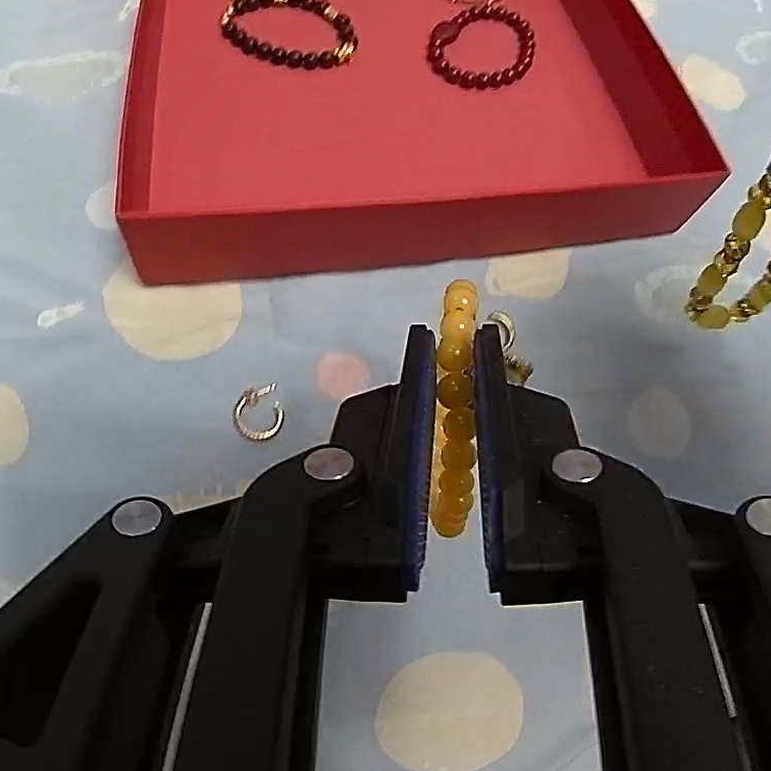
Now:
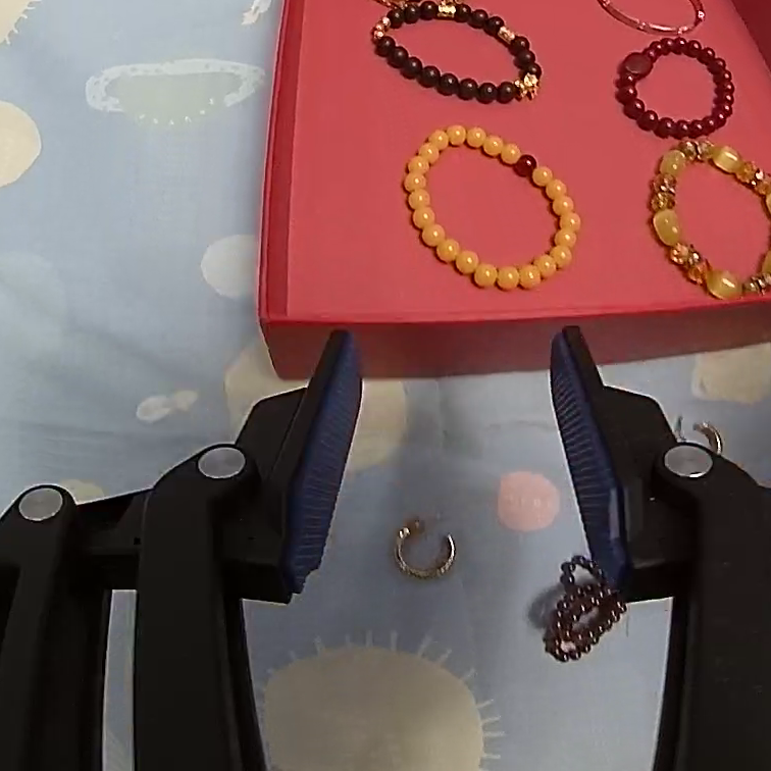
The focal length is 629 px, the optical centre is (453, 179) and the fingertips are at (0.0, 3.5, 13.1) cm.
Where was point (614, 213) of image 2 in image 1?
[415, 146]
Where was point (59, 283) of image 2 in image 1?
out of view
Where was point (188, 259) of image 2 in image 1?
[74, 202]
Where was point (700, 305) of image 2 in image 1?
[485, 197]
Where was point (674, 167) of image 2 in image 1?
[472, 110]
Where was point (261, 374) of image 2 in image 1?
[130, 284]
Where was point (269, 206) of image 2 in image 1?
[123, 143]
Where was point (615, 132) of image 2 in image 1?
[422, 85]
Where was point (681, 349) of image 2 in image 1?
[476, 251]
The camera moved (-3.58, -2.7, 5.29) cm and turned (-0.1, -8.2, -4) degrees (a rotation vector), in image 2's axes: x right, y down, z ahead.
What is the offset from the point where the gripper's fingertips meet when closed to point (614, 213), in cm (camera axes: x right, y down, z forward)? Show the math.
Match in image 1: (415, 146)
Lens distortion: small
With the camera's turn undone = (415, 146) rotated by (0.1, 8.2, 4) degrees = (508, 145)
Parallax in x = 508 - 614 = -106 px
Pixels from centre = 508 - 453 = 55 px
Depth = (focal length × move right - pixels from centre × move ahead) / parallax = (629 × (-3.58) - 55 × 5.29) / (-106) = (-2251.82 - 290.95) / (-106) = -2542.77 / (-106) = 24.0 cm
Right of the camera ≈ 6.3 cm
Down from the camera ≈ 1.4 cm
Offset = (right, down, depth) - fingertips = (6.3, 1.4, 24.0) - (0.0, 3.5, 13.1) = (6.3, -2.1, 10.9) cm
If I closed now, would that point be between the fingertips? no
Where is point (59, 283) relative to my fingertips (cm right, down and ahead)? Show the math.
Match in image 1: out of view, so can't triangulate
Estimated depth ≈ 18.0 cm
Right of the camera ≈ -13.3 cm
Down from the camera ≈ 3.5 cm
Offset = (right, down, depth) - fingertips = (-13.3, 3.5, 18.0) - (0.0, 3.5, 13.1) = (-13.3, 0.0, 4.9) cm
If I closed now, would that point be between the fingertips? no
